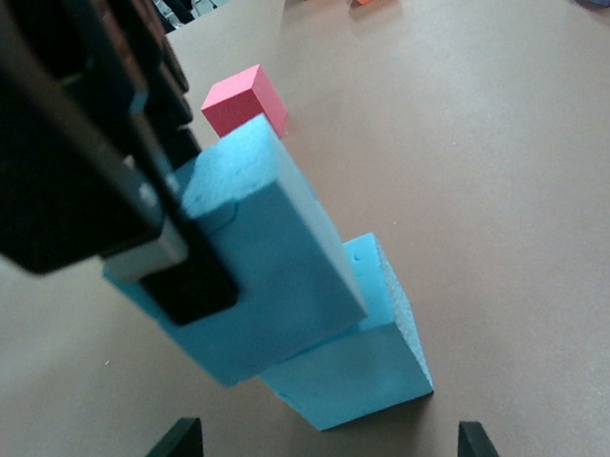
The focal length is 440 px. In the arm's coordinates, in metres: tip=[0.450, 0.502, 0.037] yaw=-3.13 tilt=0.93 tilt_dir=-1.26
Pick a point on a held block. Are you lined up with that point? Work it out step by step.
Held block: pixel (258, 258)
Where the gripper would land if lowered vertically: (334, 430)
Gap right in the image ≈ 0.007 m, ignoring height (the point only appears left of the landing spot because of the viewpoint)
Gap up in the image ≈ 0.024 m
Image right, in the arm's axes = (cos(yaw), sin(yaw)) = (cos(-3.13), sin(-3.13)) = (-1.000, -0.012)
Image up, in the arm's axes = (-sin(yaw), cos(yaw)) = (0.012, -1.000)
Move = gap right · image right + gap up · image up = 0.007 · (-1.000, -0.012) + 0.024 · (0.012, -1.000) = (-0.007, -0.024) m
Goal = tip + move = (0.450, 0.502) + (-0.007, -0.024) = (0.443, 0.478) m
Length of the move = √((-0.007)² + (-0.024)²) = 0.025 m
Lined up (within 0.02 m)? 0.025 ≥ 0.02, so no
